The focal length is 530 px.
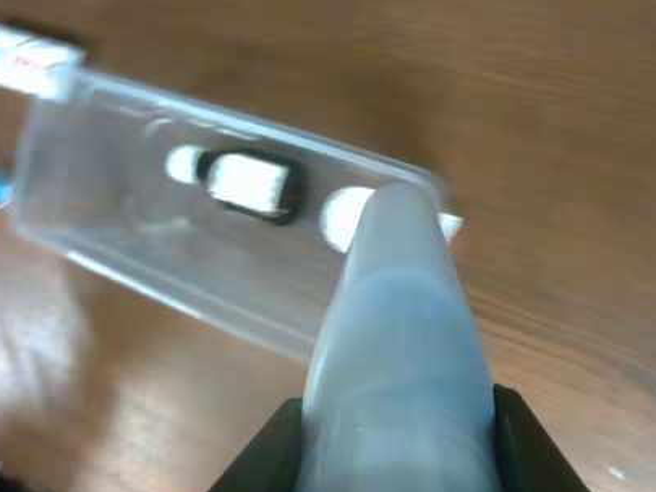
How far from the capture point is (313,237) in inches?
16.83

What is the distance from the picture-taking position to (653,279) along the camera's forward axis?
32.9 cm

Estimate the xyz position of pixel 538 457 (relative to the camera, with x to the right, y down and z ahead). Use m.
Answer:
(0.028, 0.028, 0.068)

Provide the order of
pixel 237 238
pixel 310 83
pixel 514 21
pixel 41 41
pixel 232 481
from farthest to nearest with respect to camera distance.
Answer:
pixel 41 41, pixel 237 238, pixel 310 83, pixel 514 21, pixel 232 481

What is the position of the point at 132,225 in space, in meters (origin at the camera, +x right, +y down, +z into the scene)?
(-0.179, -0.019, 0.501)

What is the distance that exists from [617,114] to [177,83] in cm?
36.5

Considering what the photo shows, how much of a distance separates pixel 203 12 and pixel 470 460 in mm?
477

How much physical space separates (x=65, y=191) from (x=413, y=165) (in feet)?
1.146

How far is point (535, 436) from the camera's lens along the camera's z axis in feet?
0.242

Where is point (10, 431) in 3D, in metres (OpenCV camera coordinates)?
(-0.320, 0.188, 0.565)

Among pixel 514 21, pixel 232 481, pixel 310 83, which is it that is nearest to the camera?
pixel 232 481

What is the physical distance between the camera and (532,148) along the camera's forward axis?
0.359 m

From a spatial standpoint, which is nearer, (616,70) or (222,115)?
(616,70)

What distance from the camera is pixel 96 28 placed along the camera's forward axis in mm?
518

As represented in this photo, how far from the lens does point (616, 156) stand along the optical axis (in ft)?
1.107

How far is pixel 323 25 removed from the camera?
42.3 cm

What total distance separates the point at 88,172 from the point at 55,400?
22.6 centimetres

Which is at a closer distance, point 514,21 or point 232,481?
point 232,481

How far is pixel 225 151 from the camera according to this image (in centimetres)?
42.8

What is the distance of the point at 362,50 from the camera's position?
410 millimetres

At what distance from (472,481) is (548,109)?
337 mm

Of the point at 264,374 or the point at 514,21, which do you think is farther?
the point at 264,374

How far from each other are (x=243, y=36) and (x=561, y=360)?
36.3 centimetres
